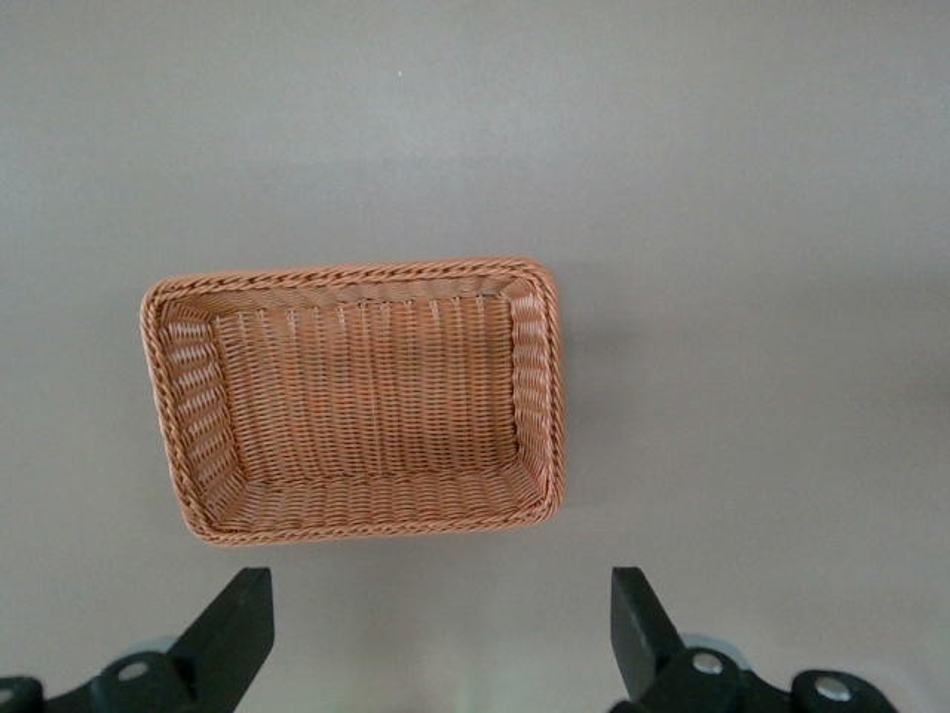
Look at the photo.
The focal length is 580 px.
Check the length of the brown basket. 13.6 inches.
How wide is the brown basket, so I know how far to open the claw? 9.5 inches wide.
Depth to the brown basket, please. About 21.7 inches from the camera.
